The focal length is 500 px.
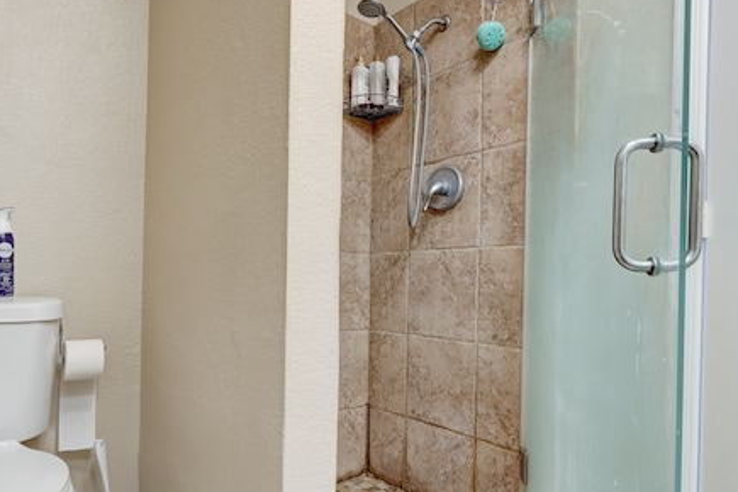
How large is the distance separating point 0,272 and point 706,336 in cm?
172

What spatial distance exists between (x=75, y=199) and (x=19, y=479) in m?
0.76

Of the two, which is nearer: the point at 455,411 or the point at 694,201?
the point at 694,201

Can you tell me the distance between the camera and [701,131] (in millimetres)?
1332

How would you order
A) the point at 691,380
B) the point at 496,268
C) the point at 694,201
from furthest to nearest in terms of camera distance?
the point at 496,268 > the point at 691,380 > the point at 694,201

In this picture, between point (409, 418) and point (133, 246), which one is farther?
point (409, 418)

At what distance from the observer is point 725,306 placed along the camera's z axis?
4.16ft

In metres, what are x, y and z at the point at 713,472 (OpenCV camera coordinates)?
(0.81, 0.54, 1.25)

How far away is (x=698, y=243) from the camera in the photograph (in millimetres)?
900

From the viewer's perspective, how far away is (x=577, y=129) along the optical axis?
1.29 metres

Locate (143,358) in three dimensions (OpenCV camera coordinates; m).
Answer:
(-0.68, 0.34, 1.42)

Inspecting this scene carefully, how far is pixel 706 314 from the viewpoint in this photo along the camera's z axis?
1.30 m

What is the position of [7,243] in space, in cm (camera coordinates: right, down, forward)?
(-89, -1, 115)

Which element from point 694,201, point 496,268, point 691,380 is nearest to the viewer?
point 694,201

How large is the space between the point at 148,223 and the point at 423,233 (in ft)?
3.00

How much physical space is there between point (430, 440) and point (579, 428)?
2.00ft

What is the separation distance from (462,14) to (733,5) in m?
0.72

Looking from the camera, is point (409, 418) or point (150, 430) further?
point (409, 418)

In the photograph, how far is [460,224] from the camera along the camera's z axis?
168cm

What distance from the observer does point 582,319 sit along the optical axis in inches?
48.9

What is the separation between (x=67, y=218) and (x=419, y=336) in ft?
3.88

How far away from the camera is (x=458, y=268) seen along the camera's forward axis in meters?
1.68

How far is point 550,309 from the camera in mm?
1382
